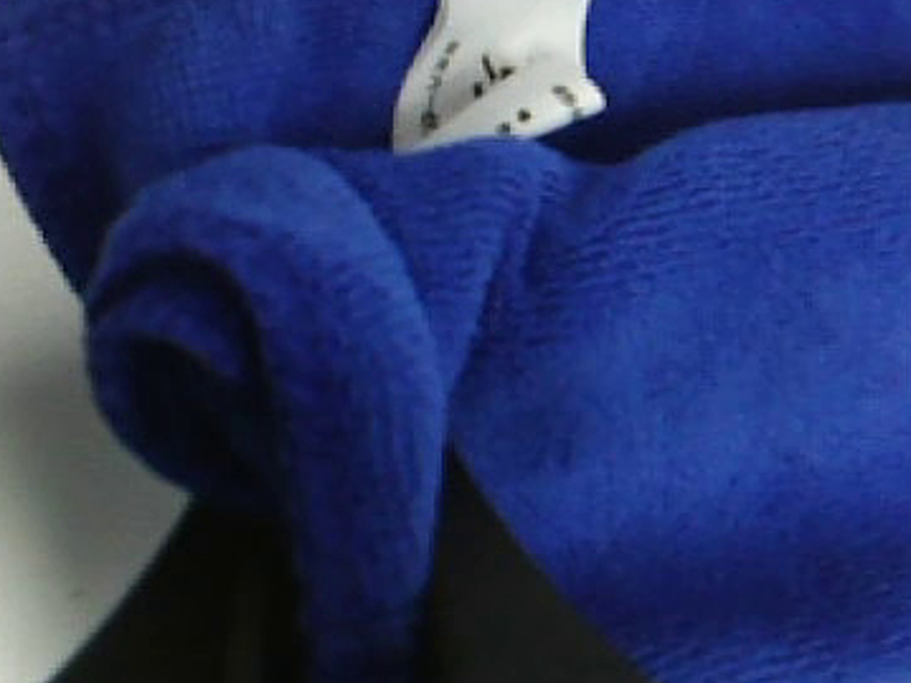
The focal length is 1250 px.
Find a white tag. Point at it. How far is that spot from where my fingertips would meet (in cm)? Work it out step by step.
Where the fingertips would meet: pixel (327, 522), depth ≈ 12.1 cm
White tag: pixel (498, 69), depth ≈ 14.8 cm
Forward = object depth − fingertip depth = 14.8 − 12.1 = 2.7 cm
Right of the fingertips ≈ 2.0 cm
Down from the fingertips ≈ -4.6 cm
Distance = √(forward² + right² + down²) = √(2.7² + 2.0² + (-4.6)²) = 5.7 cm
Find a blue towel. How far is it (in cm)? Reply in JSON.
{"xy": [775, 338], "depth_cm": 14.9}
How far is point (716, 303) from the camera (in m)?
0.15
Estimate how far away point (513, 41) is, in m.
0.15
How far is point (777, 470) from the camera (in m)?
0.15
